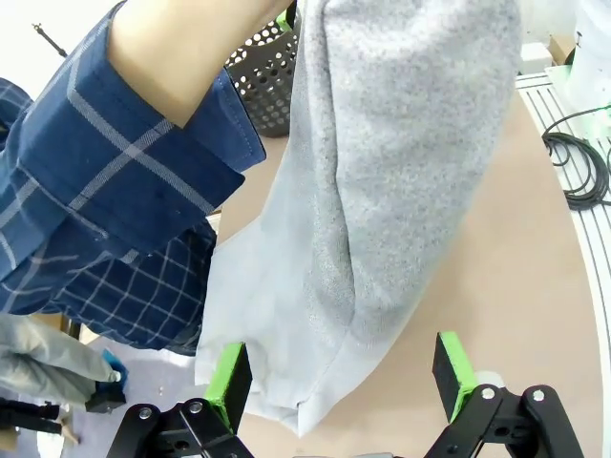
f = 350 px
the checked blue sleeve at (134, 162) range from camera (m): 0.132
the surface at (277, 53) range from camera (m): 0.513
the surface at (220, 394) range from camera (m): 0.101
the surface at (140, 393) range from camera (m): 1.622
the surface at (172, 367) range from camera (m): 1.607
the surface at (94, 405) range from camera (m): 1.609
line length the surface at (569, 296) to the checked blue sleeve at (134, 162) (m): 0.472
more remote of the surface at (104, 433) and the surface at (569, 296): surface at (104, 433)
